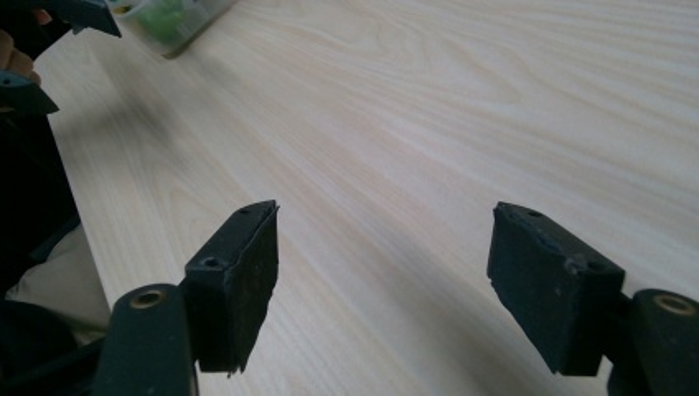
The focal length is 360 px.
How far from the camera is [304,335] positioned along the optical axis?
0.16 meters

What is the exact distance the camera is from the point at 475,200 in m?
0.16

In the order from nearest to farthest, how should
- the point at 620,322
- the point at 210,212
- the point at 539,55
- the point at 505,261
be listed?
the point at 620,322, the point at 505,261, the point at 539,55, the point at 210,212

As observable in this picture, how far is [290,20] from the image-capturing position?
0.981 ft

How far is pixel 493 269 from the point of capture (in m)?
0.10

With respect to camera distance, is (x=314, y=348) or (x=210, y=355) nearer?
(x=210, y=355)

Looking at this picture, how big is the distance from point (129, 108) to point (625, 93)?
1.219 ft

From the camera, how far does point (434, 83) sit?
205 mm

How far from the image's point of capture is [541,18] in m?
0.20

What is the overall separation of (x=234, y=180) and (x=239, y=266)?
0.545ft

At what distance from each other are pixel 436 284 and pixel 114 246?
0.704ft

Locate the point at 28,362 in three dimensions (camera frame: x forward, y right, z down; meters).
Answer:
(0.277, -0.248, 0.127)

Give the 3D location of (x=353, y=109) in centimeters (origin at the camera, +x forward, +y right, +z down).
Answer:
(22.0, 0.3, -5.4)

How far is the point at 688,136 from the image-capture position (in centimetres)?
14.2

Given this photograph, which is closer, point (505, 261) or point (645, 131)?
point (505, 261)

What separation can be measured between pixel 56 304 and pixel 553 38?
0.46 metres

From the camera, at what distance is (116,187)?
0.899 ft

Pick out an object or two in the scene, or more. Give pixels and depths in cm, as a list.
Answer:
- white-and-green packet (168, 20): 32.0 cm
